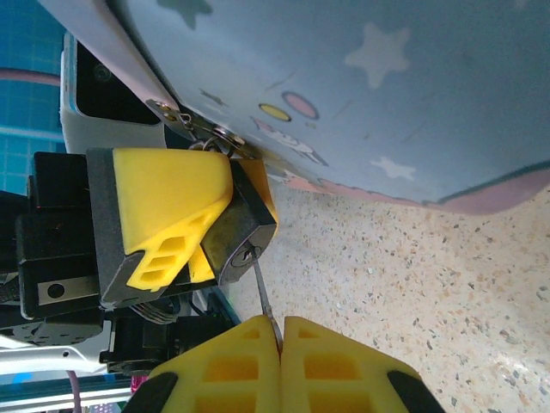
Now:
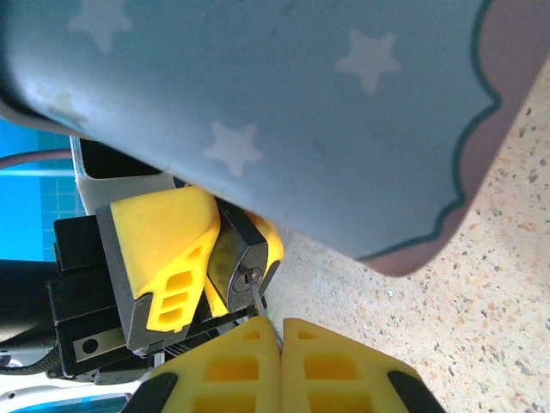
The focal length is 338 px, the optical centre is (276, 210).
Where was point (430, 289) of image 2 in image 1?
[415, 264]
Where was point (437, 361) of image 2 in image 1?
[415, 336]
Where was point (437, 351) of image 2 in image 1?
[416, 326]
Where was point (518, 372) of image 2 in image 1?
[502, 342]
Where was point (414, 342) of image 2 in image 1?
[391, 318]
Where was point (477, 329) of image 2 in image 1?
[462, 302]
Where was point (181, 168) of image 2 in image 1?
moved
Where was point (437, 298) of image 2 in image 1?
[422, 273]
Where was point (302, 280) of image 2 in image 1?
[271, 262]
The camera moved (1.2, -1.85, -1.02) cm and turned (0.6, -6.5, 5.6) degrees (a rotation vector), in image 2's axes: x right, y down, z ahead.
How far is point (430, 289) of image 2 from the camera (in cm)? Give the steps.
Same point in image 1: (415, 264)
Lens distortion: small
Without the rotation = (415, 264) rotated by (-0.6, 6.5, -5.6) degrees = (468, 254)
Disparity in x = 468 - 430 = 38 px
Pixels from centre = 468 - 276 = 192 px
Depth = (focal length × move right - pixels from centre × move ahead) / disparity = (338 × 1.2 - 192 × (-1.02)) / 38 = (405.6 - (-195.84)) / 38 = 601.44 / 38 = 15.8 cm
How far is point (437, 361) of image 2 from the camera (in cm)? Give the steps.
Same point in image 1: (415, 336)
Lens distortion: small
Without the rotation = (415, 336) rotated by (-0.6, 6.5, -5.6) degrees = (476, 331)
Disparity in x = 476 - 437 = 39 px
Pixels from centre = 476 - 276 = 200 px
Depth = (focal length × move right - pixels from centre × move ahead) / disparity = (338 × 1.2 - 200 × (-1.02)) / 39 = (405.6 - (-204)) / 39 = 609.6 / 39 = 15.6 cm
